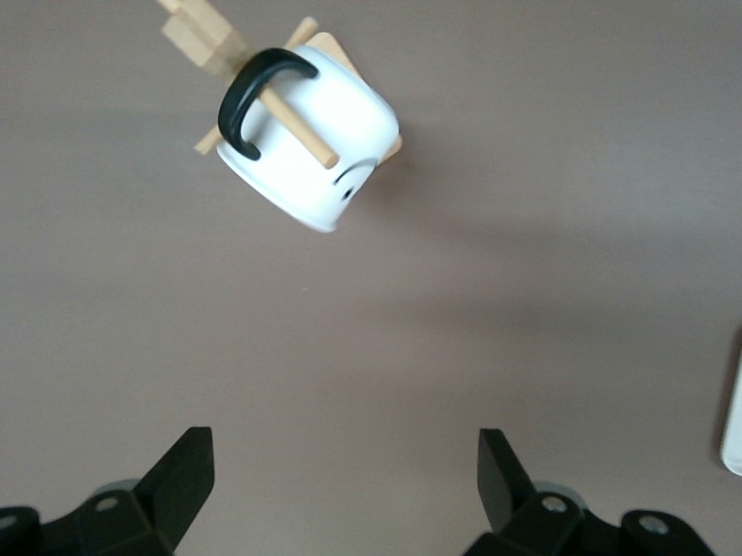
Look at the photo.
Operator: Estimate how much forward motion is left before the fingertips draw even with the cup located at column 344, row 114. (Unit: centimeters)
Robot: 10.6
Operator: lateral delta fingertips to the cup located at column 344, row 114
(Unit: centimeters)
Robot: left 0.7
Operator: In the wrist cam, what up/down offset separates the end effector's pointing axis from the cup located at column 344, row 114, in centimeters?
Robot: up 15.0
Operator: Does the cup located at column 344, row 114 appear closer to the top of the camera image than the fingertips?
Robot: yes
